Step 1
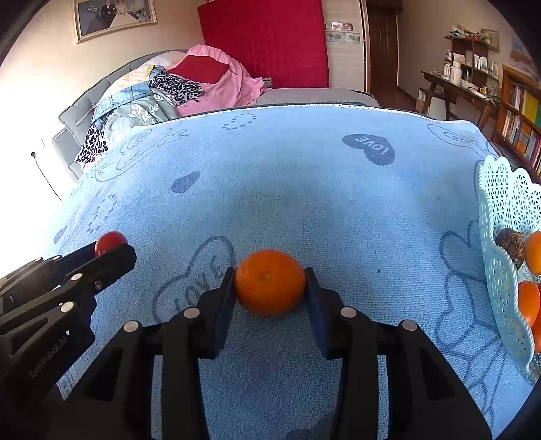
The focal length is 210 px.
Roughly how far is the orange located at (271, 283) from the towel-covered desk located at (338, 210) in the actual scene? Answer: 9 cm.
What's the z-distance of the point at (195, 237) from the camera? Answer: 16 cm.
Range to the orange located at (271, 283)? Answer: 10 cm.
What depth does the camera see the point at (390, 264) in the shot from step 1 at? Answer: 12 cm.
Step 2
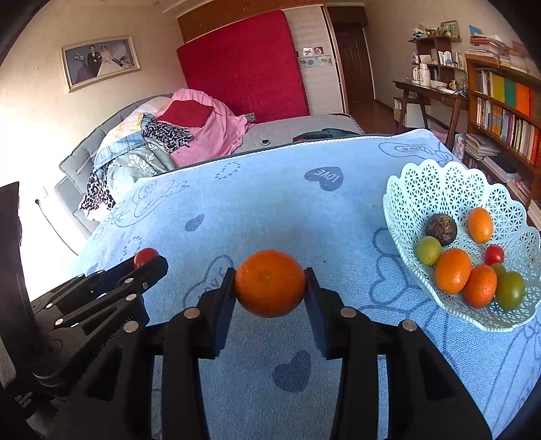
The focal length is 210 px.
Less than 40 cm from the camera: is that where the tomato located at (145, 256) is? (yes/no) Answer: Yes.
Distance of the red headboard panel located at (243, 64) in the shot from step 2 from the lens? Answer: 233 cm.
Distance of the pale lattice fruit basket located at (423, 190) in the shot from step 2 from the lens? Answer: 20 cm.
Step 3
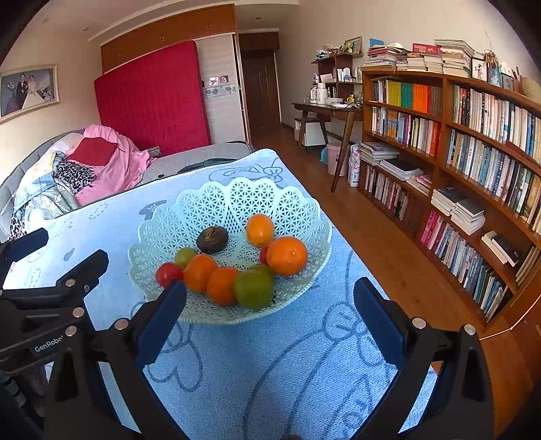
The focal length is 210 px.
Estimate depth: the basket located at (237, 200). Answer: 29 cm.
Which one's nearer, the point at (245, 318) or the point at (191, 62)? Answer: The point at (245, 318).
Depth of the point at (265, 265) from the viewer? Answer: 20 cm.
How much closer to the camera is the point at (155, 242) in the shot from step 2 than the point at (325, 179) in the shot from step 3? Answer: 174 cm.
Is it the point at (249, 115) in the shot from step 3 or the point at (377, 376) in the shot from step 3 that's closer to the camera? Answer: The point at (377, 376) in the shot from step 3.
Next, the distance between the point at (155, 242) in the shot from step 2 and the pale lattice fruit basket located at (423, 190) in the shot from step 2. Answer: 38 cm.
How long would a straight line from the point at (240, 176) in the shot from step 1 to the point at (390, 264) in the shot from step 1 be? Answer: 16 cm.
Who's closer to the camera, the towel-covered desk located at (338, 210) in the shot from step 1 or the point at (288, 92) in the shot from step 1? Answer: The towel-covered desk located at (338, 210) in the shot from step 1.
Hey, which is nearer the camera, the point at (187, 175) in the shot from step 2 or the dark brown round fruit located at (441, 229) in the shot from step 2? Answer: The dark brown round fruit located at (441, 229) in the shot from step 2.
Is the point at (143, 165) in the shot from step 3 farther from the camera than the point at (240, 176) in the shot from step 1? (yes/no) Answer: Yes.
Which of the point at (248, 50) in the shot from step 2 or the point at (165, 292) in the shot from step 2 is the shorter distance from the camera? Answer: The point at (165, 292) in the shot from step 2.
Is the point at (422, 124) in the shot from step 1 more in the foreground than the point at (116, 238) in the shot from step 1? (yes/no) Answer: No.
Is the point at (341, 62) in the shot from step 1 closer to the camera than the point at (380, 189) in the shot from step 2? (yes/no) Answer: No.
